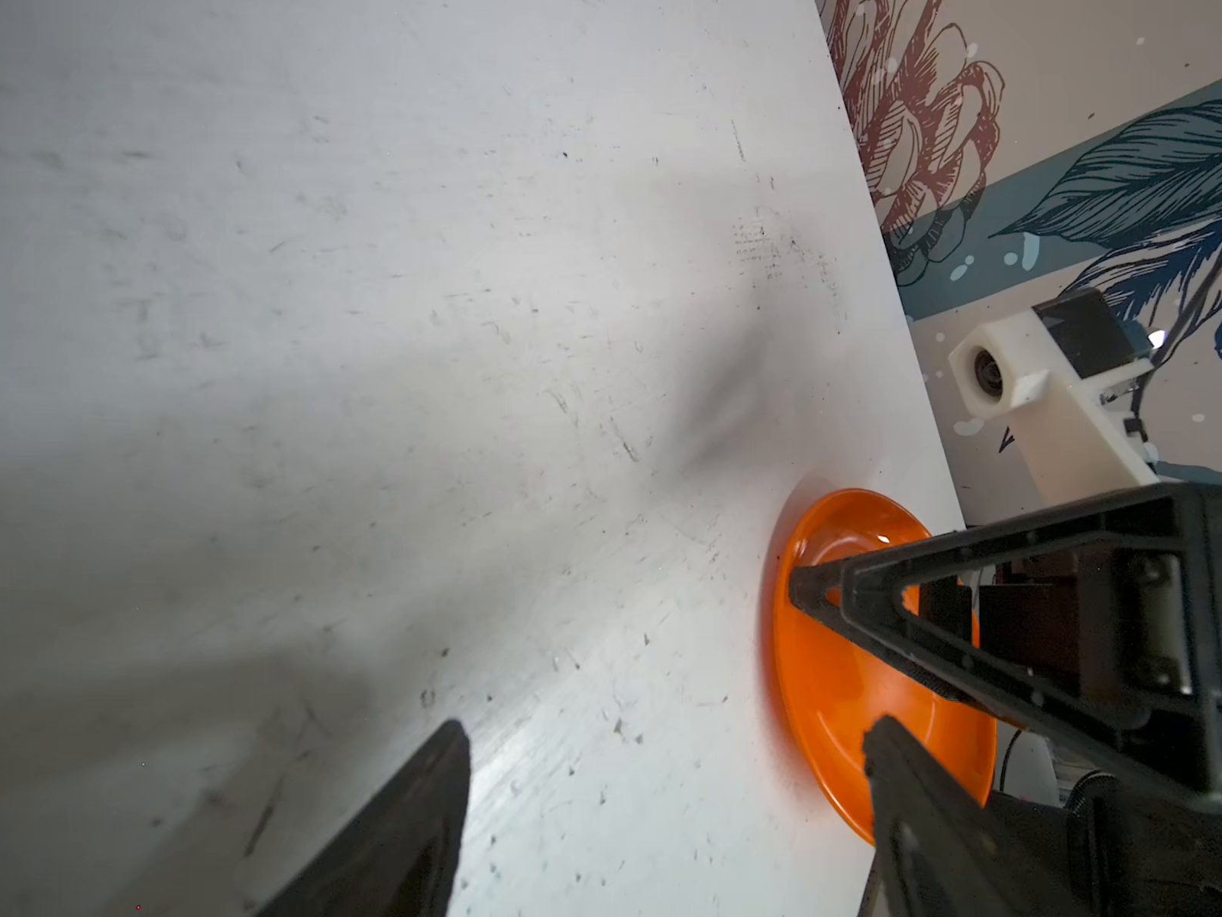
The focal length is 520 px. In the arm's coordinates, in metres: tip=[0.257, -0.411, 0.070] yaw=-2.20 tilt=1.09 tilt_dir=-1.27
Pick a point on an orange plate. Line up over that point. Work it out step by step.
Orange plate: at (824, 689)
Where the gripper would land: (501, 710)
Offset right in the picture ≈ 0.165 m
Offset up in the picture ≈ -0.007 m (measured in the arm's xy plane; from this camera angle, the point appears above the landing spot)
Picture right, in the arm's axes = (cos(yaw), sin(yaw)) = (cos(-2.20), sin(-2.20)) = (-0.589, -0.808)
Picture up, in the arm's axes = (-sin(yaw), cos(yaw)) = (0.808, -0.589)
Move = offset right × picture right + offset up × picture up = 0.165 × (-0.589, -0.808) + (-0.007) × (0.808, -0.589) = (-0.103, -0.129) m
Target = tip + move = (0.257, -0.411) + (-0.103, -0.129) = (0.154, -0.540) m
Length of the move = √((-0.103)² + (-0.129)²) = 0.165 m
Lined up before moving (within 0.02 m)? 0.165 ≥ 0.02, so no
